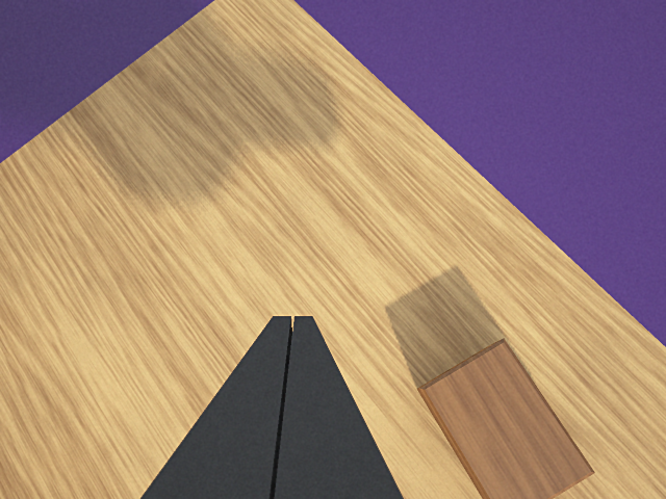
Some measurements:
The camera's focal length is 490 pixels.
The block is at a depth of 0.191 meters.
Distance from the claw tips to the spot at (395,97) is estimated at 0.176 meters.
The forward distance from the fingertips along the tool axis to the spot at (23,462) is 0.039 meters.
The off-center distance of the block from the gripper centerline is 0.078 meters to the right.
